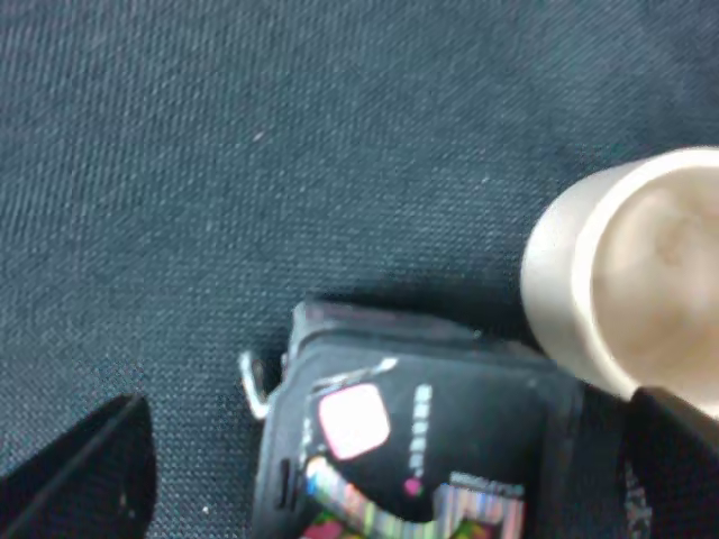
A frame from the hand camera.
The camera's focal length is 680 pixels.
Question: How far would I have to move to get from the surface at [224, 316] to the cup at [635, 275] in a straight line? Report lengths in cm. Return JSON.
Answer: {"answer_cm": 10.4}

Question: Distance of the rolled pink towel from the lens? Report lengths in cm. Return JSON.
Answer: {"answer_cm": null}

